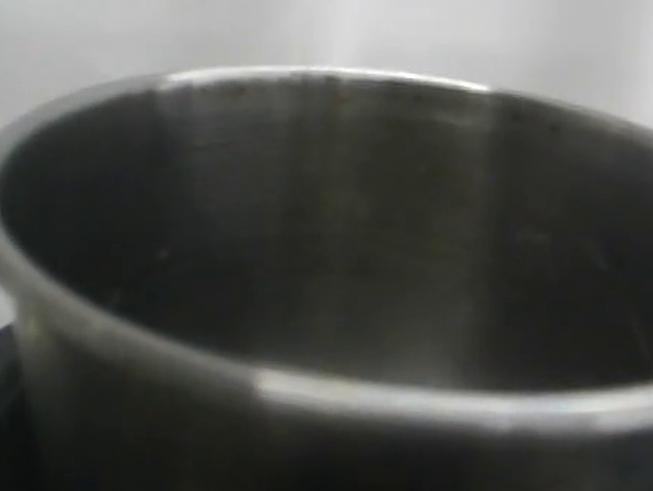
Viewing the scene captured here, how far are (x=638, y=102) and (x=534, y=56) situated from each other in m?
0.065

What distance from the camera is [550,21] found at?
0.276 meters

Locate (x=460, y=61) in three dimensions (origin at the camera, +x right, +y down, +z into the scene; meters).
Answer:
(0.052, -0.071, 0.271)

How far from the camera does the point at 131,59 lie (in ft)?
0.755

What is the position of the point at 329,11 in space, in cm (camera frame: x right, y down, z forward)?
(0.1, -8.1, 24.4)

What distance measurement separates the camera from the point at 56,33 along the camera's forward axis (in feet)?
0.718

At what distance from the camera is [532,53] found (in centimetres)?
28.1

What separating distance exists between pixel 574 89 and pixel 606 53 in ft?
0.065

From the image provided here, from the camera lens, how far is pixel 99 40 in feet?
0.735

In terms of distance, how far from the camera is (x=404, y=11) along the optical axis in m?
0.254

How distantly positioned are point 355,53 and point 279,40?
2.9 cm

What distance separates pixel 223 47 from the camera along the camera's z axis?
0.238 meters

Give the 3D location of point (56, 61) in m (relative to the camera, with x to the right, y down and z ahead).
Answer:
(-0.081, -0.056, 0.223)

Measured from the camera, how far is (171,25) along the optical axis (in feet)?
0.751

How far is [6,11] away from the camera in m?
0.212
